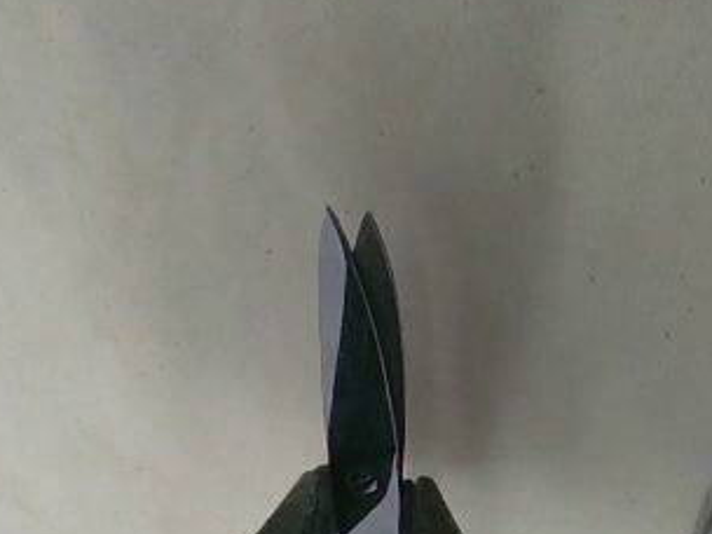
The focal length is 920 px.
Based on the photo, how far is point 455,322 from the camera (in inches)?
5.58

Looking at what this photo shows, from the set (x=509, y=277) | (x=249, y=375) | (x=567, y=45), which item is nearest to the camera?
(x=567, y=45)

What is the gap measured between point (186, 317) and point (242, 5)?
0.185ft

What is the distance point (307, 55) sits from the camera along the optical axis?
12.6cm

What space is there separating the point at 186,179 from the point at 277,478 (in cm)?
6.4

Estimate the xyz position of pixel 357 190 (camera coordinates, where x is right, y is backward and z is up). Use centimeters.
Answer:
(0.0, -13.5, 1.1)

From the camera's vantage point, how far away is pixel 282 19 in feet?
0.408

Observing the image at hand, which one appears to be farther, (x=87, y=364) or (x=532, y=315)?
(x=87, y=364)

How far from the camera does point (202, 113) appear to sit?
0.448 ft

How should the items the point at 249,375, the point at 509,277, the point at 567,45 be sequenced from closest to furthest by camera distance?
the point at 567,45 < the point at 509,277 < the point at 249,375

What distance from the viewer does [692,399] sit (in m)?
0.135

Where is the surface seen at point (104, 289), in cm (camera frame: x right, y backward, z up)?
(-4.3, -16.2, -0.4)

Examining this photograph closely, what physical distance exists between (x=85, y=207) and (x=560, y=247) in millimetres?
76

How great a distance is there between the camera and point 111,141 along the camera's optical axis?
0.474 ft

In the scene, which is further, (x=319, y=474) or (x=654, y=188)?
(x=319, y=474)

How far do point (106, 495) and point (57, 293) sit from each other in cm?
5.4

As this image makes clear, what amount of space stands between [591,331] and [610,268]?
0.011 m

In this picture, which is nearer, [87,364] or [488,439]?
[488,439]

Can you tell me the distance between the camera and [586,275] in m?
0.130

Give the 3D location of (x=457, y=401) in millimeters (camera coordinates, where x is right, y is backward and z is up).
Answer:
(17, -150, -22)

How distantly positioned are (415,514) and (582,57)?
61 millimetres

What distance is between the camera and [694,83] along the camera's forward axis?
0.363ft

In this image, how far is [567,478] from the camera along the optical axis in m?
0.152
